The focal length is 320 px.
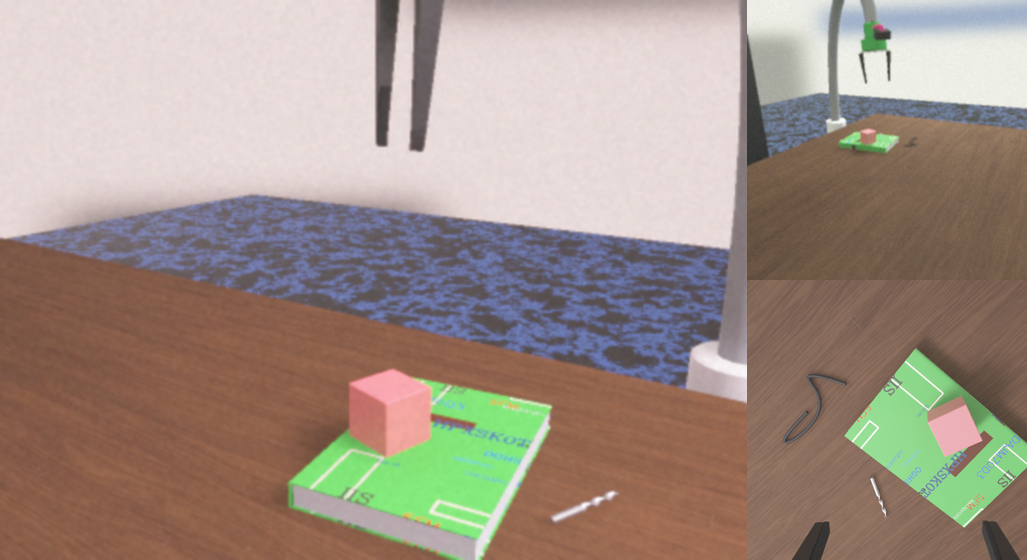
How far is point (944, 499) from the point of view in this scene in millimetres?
386

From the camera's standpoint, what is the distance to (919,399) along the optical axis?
354 mm

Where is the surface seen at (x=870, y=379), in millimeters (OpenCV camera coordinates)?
(-19, -47, 374)

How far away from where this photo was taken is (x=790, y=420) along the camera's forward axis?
0.399 meters

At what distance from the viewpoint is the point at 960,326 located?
34.6cm

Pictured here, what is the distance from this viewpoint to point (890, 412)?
1.189 ft

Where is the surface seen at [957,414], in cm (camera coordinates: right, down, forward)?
(7.0, -0.5, 31.2)

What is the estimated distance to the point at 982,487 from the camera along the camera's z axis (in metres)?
0.376

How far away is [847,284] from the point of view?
13.69 inches

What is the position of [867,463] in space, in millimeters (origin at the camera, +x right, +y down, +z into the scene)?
(-24, 55, 404)

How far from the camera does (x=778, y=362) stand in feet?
1.247

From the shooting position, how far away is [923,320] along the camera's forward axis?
349 mm
